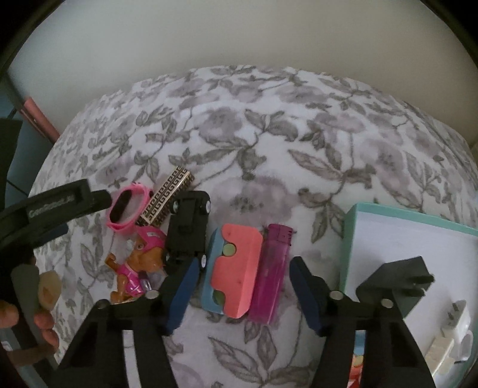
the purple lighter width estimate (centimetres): 2.1
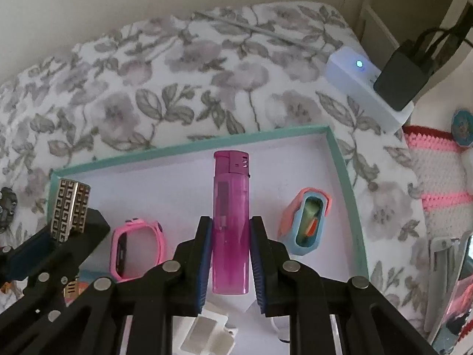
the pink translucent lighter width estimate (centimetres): 1.9
